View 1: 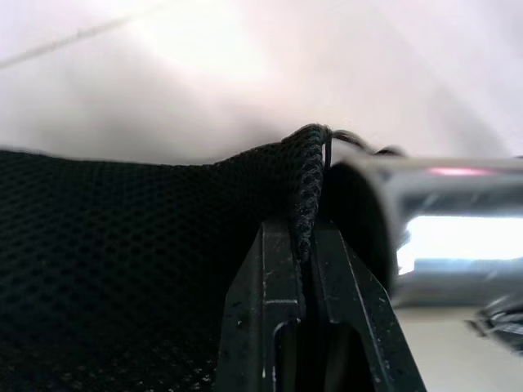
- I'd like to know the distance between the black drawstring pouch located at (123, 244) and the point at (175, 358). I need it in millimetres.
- The point at (175, 358) lies at a distance from the black drawstring pouch located at (123, 244) of about 37 millimeters.
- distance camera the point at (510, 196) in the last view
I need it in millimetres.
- The range from the camera to the point at (510, 196) in the last view is 84 millimeters.
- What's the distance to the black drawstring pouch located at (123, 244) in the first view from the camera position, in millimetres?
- The black drawstring pouch located at (123, 244) in the first view lies at roughly 97 millimeters from the camera.
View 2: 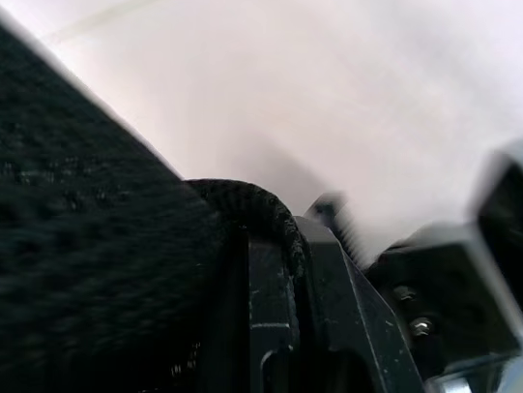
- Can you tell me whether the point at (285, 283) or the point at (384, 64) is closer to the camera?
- Between the point at (384, 64) and the point at (285, 283), the nearer to the camera turns out to be the point at (285, 283).
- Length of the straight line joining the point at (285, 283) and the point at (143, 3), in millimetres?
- The distance separating the point at (285, 283) and the point at (143, 3) is roughly 220 millimeters.
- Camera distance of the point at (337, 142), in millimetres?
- The distance from the camera to the point at (337, 142) comes out to 227 millimeters.
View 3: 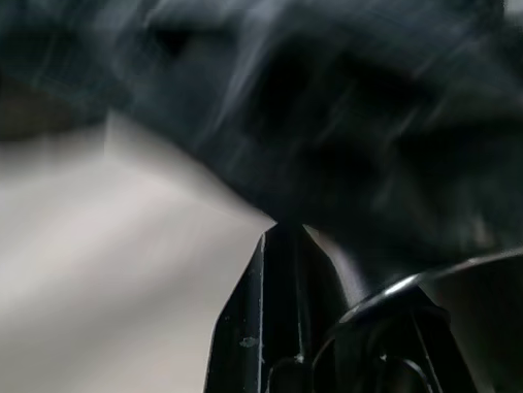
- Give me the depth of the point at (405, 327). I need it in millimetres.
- In this image, the depth of the point at (405, 327) is roughly 63 millimeters.
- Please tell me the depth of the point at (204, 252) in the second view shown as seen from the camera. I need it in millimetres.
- The range from the camera to the point at (204, 252) in the second view shown is 68 millimeters.
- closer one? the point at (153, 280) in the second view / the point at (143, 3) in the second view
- Comparing the point at (153, 280) in the second view with the point at (143, 3) in the second view, the nearer to the camera is the point at (153, 280) in the second view.
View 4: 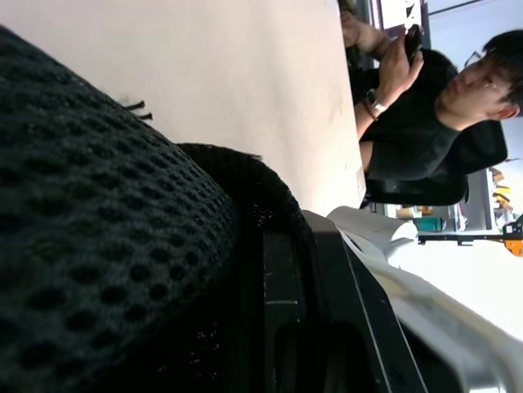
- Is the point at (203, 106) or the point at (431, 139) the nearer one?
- Out of the point at (203, 106) and the point at (431, 139), closest to the camera is the point at (203, 106).
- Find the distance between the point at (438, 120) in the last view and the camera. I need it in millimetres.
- The depth of the point at (438, 120) in the last view is 887 millimeters.
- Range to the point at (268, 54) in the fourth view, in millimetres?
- The point at (268, 54) in the fourth view appears at a camera distance of 311 millimeters.
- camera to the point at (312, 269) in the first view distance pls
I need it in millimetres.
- The point at (312, 269) in the first view has a depth from the camera of 65 millimeters.
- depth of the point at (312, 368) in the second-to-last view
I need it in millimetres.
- The point at (312, 368) in the second-to-last view lies at roughly 59 millimeters from the camera.
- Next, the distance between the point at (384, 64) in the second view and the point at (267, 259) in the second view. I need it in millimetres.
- The actual distance between the point at (384, 64) in the second view and the point at (267, 259) in the second view is close to 245 millimeters.
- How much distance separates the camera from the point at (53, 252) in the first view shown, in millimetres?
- The point at (53, 252) in the first view shown lies at roughly 92 millimeters from the camera.
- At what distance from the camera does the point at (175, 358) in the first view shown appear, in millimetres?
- Seen from the camera, the point at (175, 358) in the first view shown lies at a depth of 82 millimeters.
